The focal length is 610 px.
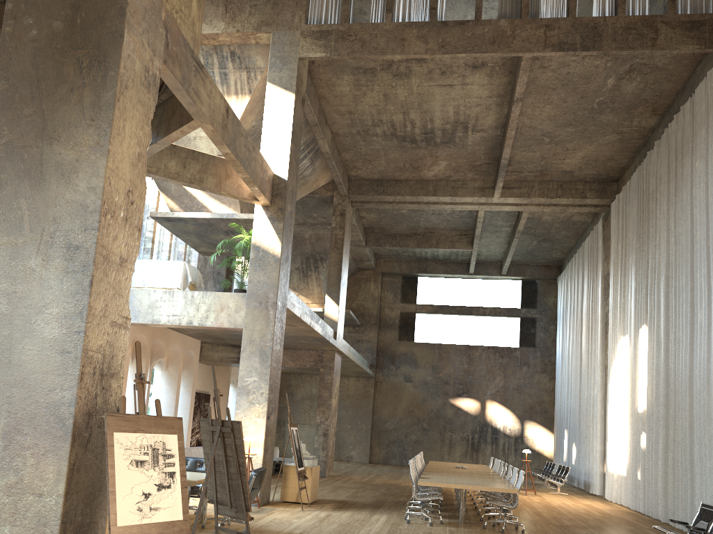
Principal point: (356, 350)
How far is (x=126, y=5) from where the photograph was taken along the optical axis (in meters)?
4.88

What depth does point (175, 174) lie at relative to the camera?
35.8ft

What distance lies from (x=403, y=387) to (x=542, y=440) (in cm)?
648

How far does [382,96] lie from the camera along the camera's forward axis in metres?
14.5

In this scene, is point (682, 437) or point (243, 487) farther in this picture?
point (682, 437)

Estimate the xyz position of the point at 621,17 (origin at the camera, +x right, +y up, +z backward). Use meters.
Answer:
(4.92, 6.19, -11.37)

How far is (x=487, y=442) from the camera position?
26.9 metres

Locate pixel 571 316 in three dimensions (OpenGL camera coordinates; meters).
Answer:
(8.21, 1.26, -23.38)

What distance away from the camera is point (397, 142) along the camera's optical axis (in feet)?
55.0

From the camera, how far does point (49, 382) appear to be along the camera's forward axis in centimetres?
453

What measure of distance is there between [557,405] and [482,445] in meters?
3.77

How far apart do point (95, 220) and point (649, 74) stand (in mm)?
12520

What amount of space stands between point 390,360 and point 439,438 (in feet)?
13.6

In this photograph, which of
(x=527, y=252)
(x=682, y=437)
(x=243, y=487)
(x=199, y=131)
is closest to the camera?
(x=243, y=487)

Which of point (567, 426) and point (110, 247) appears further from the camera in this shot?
point (567, 426)

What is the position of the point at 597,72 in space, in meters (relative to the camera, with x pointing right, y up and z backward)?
(5.09, 5.87, -12.94)

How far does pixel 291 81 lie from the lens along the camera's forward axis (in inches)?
478

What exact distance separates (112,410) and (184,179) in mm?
7079

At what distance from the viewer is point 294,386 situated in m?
28.2

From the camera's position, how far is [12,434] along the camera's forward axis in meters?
4.51

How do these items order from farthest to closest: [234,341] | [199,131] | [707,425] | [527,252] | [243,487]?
[527,252], [234,341], [199,131], [707,425], [243,487]

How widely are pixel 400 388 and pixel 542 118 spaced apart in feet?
49.4
